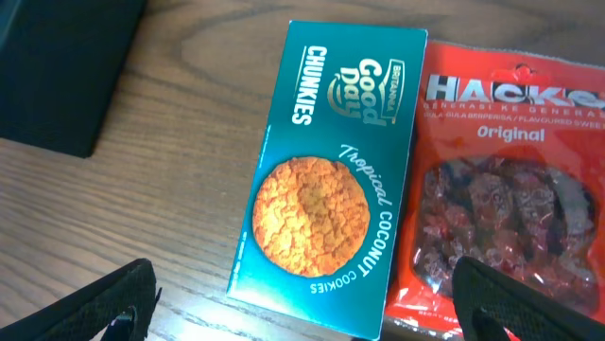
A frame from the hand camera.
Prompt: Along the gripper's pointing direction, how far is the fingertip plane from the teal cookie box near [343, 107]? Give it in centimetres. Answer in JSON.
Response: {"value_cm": 9.2}

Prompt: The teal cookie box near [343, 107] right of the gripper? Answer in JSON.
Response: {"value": true}

